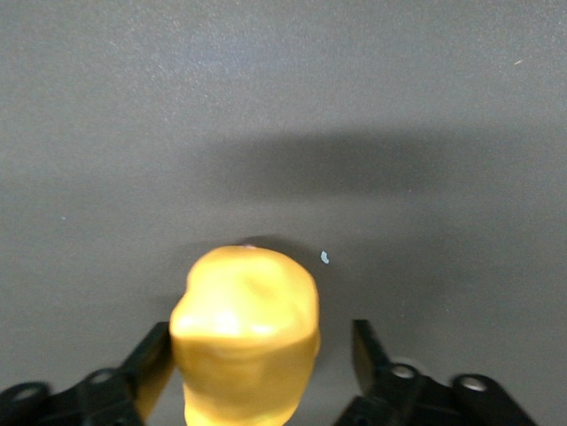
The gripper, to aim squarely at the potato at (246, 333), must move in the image up.
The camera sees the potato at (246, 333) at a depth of 12 cm.
